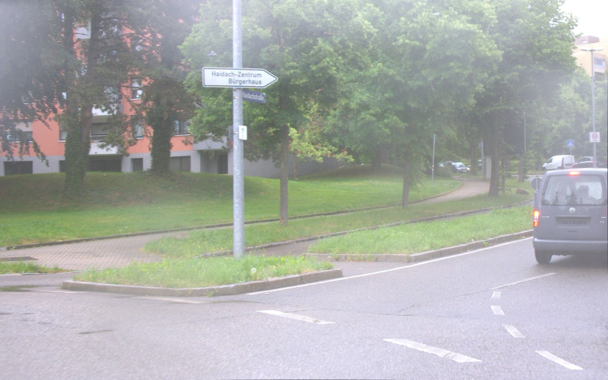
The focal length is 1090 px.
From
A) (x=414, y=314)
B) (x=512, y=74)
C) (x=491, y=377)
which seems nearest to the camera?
(x=491, y=377)

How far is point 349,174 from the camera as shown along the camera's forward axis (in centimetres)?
7248

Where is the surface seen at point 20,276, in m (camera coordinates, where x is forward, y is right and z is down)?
(22.15, -5.75, 1.84)

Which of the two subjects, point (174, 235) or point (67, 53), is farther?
point (67, 53)

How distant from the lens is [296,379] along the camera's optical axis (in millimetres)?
8425

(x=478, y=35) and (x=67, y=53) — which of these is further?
(x=67, y=53)

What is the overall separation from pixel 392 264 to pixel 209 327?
10241 mm

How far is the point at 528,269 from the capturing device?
20.0 meters

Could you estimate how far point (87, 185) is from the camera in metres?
44.0

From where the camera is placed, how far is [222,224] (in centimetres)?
3603

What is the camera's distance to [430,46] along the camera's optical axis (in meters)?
37.6

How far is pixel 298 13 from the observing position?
29557 mm

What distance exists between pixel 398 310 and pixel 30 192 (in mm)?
33486

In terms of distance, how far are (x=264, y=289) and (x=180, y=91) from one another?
25989mm

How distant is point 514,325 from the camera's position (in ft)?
41.7

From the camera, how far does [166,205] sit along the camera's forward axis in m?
42.2

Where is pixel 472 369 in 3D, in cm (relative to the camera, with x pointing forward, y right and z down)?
(931, 147, 156)

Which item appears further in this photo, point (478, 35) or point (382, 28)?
point (478, 35)

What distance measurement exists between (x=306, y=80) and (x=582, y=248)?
41.4 feet

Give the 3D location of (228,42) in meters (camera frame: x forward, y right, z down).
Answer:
(32.34, -2.20, -4.25)

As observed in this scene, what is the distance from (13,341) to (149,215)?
2783 centimetres

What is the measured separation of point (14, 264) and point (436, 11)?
19631 mm

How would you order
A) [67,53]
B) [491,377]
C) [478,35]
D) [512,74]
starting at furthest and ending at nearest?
[512,74]
[67,53]
[478,35]
[491,377]
